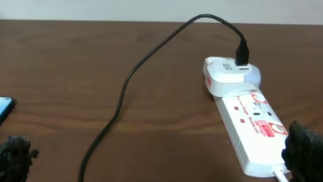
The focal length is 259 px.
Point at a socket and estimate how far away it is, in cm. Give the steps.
Location: (255, 128)
Edge pixels: (232, 141), (280, 122)
Apparent span = sqrt((280 - 232)^2 + (141 - 122)^2) = 52 px
Actual span ≈ 6.4 cm
Depth = focal length * actual span / apparent span = 259 * 6.4 / 52 = 31.9 cm
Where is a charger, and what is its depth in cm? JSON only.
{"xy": [124, 88], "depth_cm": 38.5}
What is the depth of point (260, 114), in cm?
31.8
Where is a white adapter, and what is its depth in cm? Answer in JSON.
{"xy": [228, 75], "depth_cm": 33.9}
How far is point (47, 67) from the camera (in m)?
0.440
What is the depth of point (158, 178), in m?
0.268
